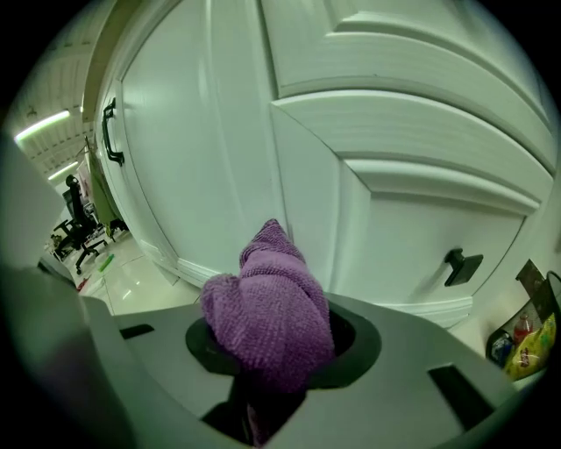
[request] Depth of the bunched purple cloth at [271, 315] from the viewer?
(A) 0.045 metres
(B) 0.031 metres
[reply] A
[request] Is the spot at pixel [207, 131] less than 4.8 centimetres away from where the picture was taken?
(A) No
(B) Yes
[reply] A
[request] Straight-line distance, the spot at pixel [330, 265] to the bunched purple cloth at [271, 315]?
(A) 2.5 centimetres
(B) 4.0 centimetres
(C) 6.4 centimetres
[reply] C
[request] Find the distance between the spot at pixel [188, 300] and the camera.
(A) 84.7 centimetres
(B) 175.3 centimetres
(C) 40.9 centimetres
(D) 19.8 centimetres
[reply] C
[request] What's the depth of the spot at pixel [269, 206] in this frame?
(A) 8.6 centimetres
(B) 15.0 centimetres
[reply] A
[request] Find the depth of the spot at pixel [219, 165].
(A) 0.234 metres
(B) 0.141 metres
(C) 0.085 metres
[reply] C
